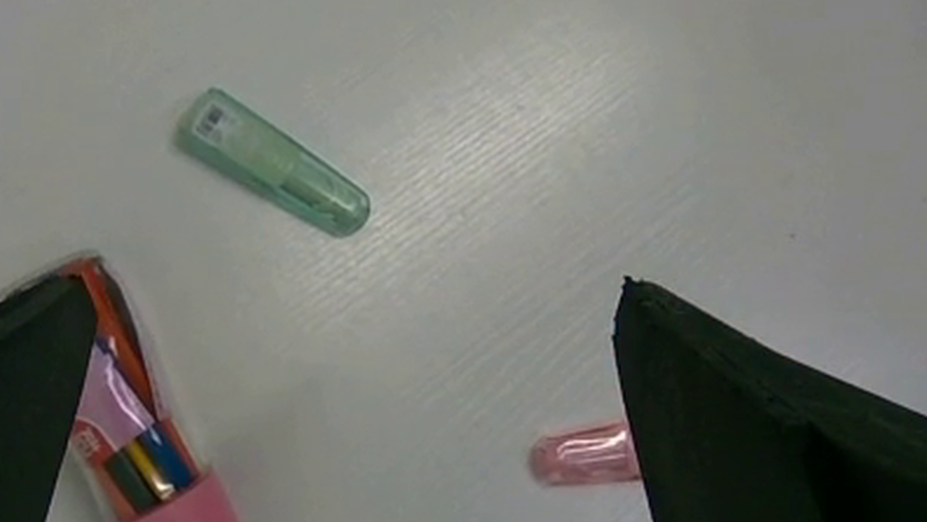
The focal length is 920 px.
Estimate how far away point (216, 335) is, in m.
0.370
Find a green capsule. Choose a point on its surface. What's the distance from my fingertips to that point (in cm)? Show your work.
Where the fingertips would meet: pixel (344, 302), depth ≈ 14.9 cm
Green capsule: pixel (277, 162), depth ≈ 37.2 cm
Ahead = object depth − fingertip depth = 37.2 − 14.9 = 22.3 cm
Right of the fingertips ≈ -3.7 cm
Down from the fingertips ≈ -2.9 cm
Straight-line distance = √(ahead² + right² + down²) = √(22.3² + (-3.7)² + (-2.9)²) = 22.8 cm
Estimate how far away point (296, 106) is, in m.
0.391
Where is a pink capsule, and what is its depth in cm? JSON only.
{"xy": [584, 452], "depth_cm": 38.1}
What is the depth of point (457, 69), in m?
0.407
